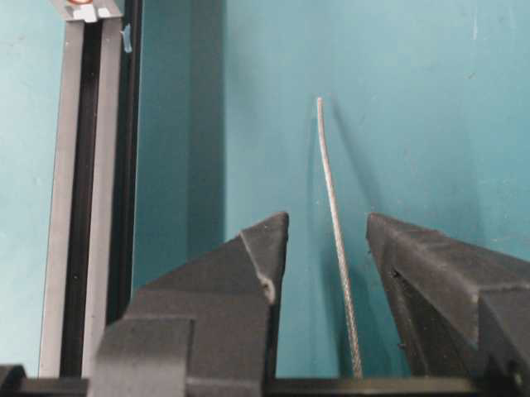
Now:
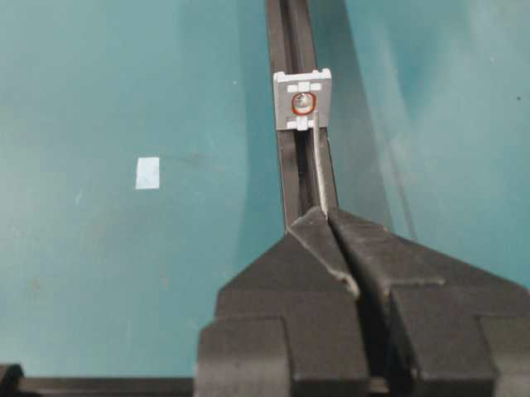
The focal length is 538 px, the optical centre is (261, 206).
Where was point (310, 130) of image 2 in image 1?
[102, 21]
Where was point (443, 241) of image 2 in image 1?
[275, 145]
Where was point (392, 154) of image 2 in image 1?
[240, 35]
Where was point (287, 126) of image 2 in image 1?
[74, 15]
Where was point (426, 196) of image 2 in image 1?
[268, 90]
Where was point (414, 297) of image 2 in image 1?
on the gripper
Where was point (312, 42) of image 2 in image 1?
out of view
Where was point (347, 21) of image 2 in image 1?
out of view
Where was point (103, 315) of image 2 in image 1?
out of view
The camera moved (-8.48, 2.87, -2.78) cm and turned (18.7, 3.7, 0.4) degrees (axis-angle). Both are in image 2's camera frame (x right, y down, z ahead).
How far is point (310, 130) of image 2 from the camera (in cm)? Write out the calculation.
In image 1: (102, 21)
Lens distortion: small
Corrected for the turn = (102, 21) rotated by (-18.7, -3.7, -0.4) degrees = (72, 203)
Shift in x = 72 - 310 = -238 px
Pixels from centre = 72 - 261 = -189 px
Depth = (focal length × move right - pixels from centre × move ahead) / shift = (538 × (-8.48) - (-189) × (-2.78)) / (-238) = (-4562.24 - 525.42) / (-238) = -5087.66 / (-238) = 21.4 cm
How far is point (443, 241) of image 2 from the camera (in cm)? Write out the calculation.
In image 1: (275, 145)
Lens distortion: small
Corrected for the turn = (275, 145) rotated by (-18.7, -3.7, -0.4) degrees = (240, 323)
Shift in x = 240 - 443 = -203 px
Pixels from centre = 240 - 261 = -21 px
Depth = (focal length × move right - pixels from centre × move ahead) / shift = (538 × (-8.48) - (-21) × (-2.78)) / (-203) = (-4562.24 - 58.38) / (-203) = -4620.62 / (-203) = 22.8 cm
